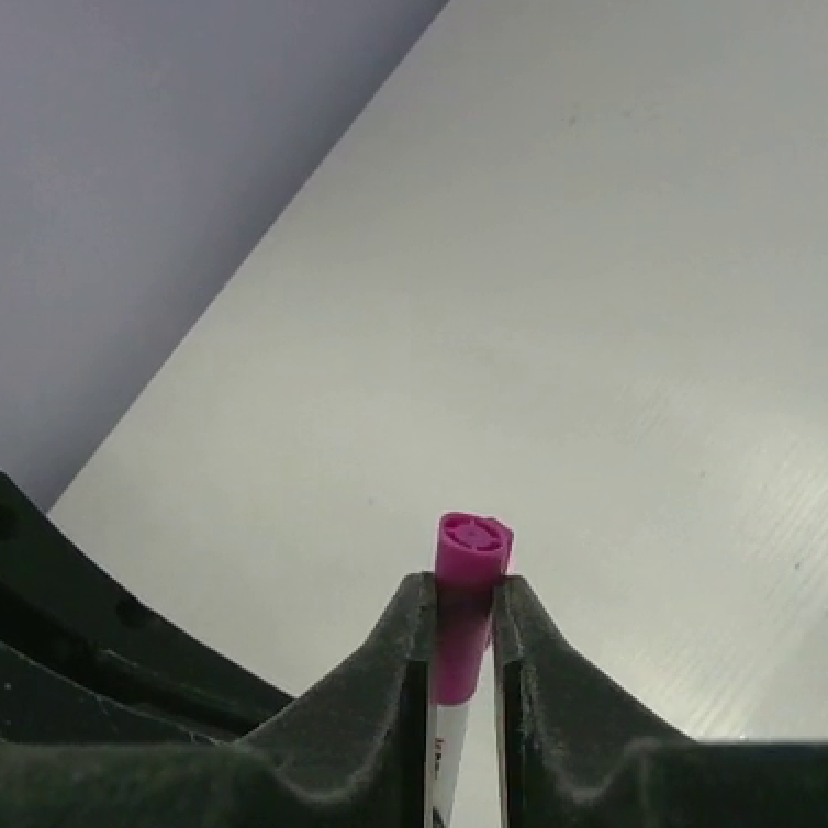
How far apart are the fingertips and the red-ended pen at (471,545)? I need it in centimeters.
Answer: 1.3
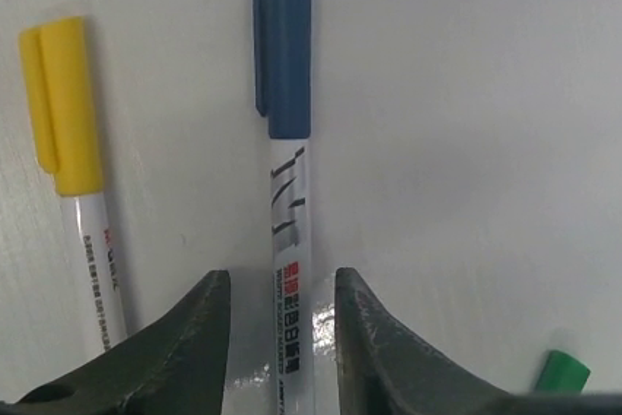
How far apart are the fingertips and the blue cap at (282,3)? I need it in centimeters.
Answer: 7.0
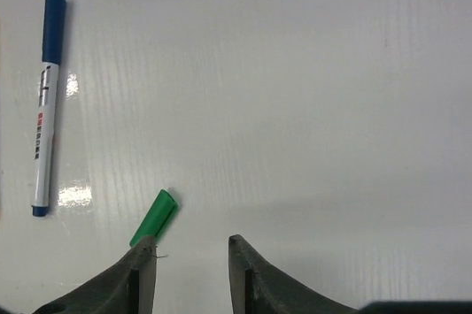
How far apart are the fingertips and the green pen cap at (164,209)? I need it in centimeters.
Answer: 6.4
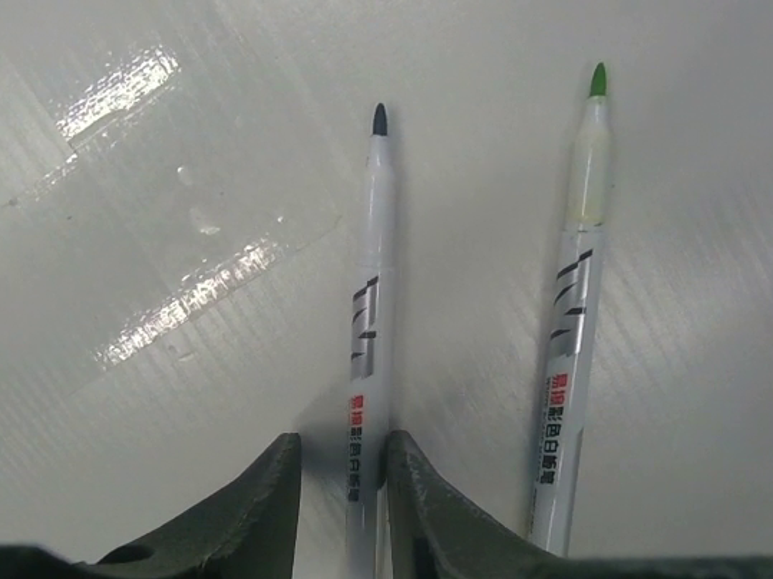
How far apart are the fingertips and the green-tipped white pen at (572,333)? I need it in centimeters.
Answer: 6.4
